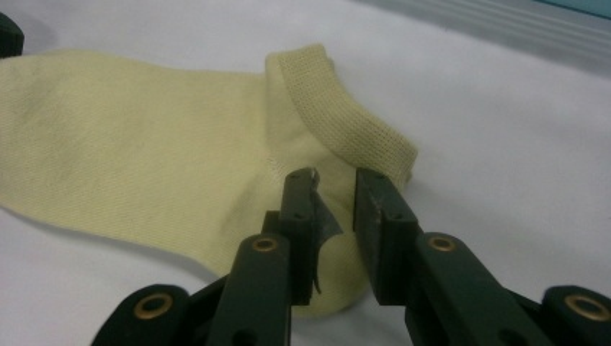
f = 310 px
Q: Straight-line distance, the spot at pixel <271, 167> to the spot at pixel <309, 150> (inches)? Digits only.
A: 0.6
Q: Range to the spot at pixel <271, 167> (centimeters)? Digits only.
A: 10.8
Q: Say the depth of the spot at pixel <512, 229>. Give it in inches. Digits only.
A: 4.4
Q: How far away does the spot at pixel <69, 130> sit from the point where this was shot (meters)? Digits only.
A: 0.123
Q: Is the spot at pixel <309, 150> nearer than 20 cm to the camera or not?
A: Yes
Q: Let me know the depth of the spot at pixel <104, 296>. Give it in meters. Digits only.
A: 0.115
